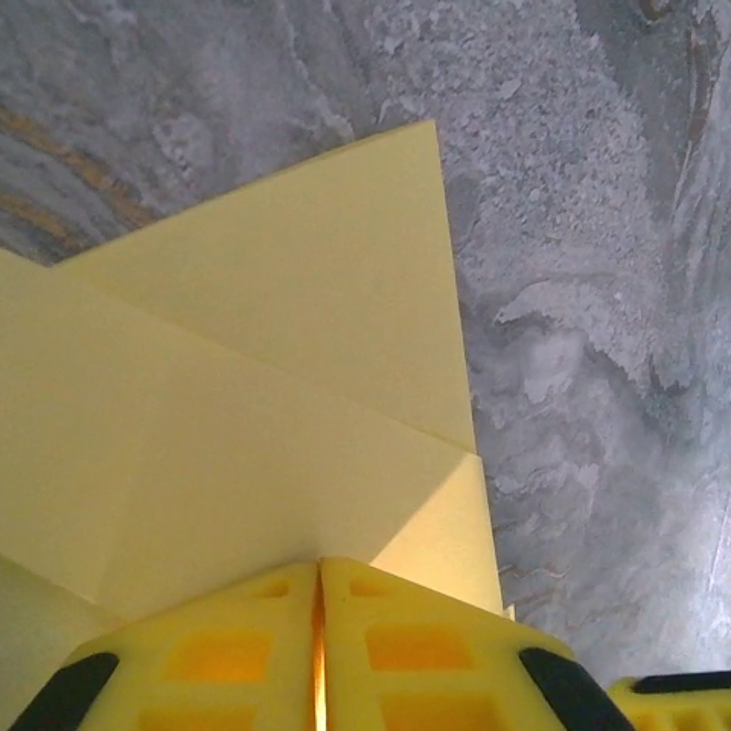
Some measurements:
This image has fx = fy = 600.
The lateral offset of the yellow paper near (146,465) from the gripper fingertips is 0.02 meters to the left.
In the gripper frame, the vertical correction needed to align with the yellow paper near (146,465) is 0.03 meters up.
